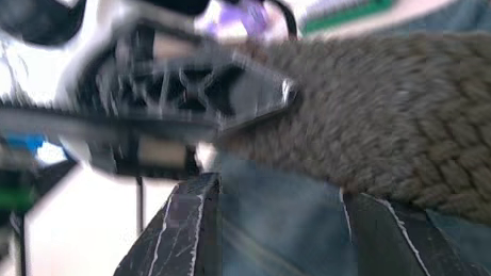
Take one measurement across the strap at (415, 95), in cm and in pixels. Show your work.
Real size: about 3.3 cm
Opposite edges: (404, 201), (422, 34)
Size in pixels = sqrt((422 - 404)^2 + (201 - 34)^2) = 168 px
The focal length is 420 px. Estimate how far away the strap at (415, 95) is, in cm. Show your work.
Depth = focal length * real size / size in pixels = 420 * 3.3 / 168 = 8.2 cm
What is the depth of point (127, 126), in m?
0.13
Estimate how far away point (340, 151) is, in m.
0.09
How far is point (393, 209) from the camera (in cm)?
7.8
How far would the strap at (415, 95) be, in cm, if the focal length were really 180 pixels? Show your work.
Depth = focal length * real size / size in pixels = 180 * 3.3 / 168 = 3.5 cm
